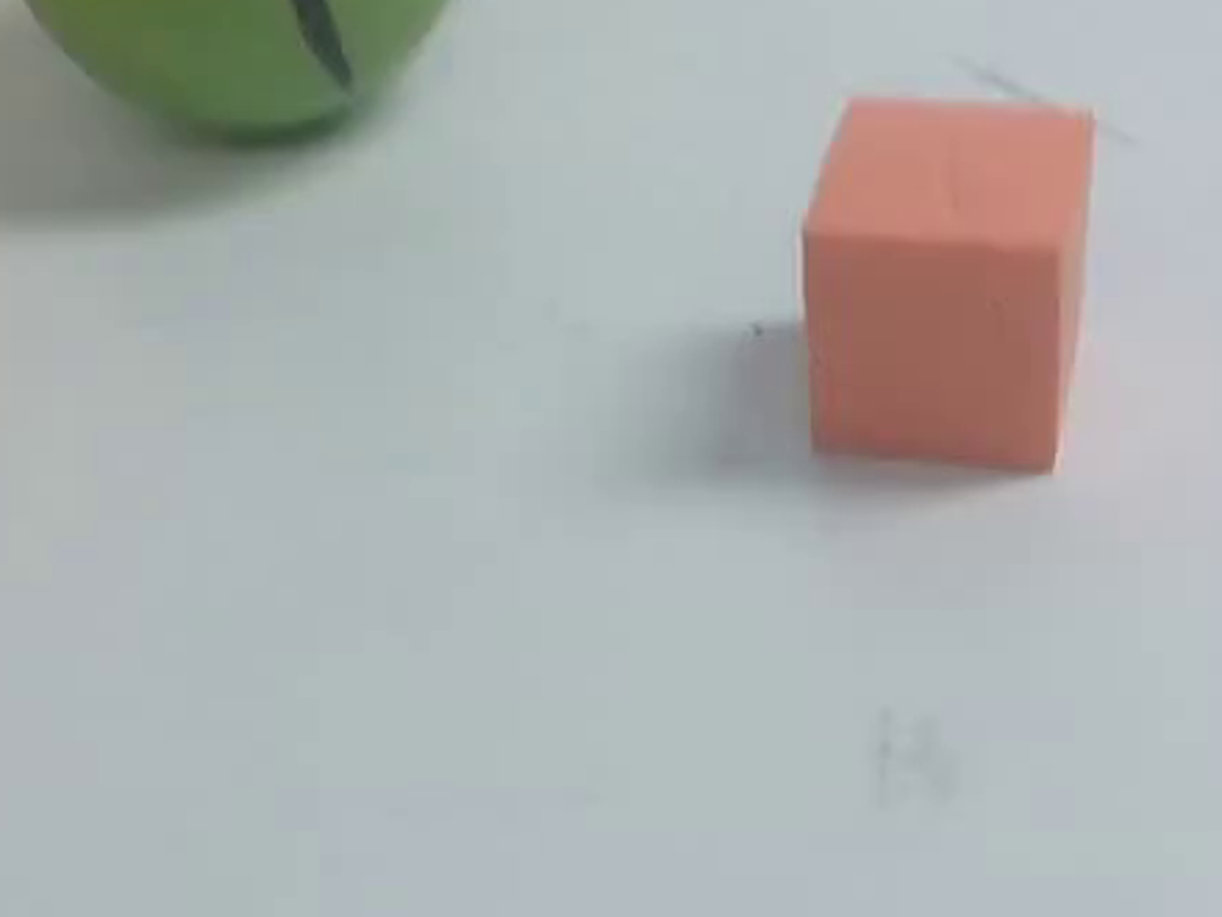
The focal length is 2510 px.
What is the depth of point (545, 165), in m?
0.406
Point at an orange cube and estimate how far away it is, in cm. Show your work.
Location: (945, 229)
Endpoints: (927, 460), (955, 102)
Apparent span = sqrt((955 - 927)^2 + (460 - 102)^2) = 359 px
Real span: about 4.7 cm
Distance from the camera = focal length * real span / apparent span = 2510 * 4.7 / 359 = 32.9 cm
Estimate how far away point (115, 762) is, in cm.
31.3
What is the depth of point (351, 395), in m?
0.364
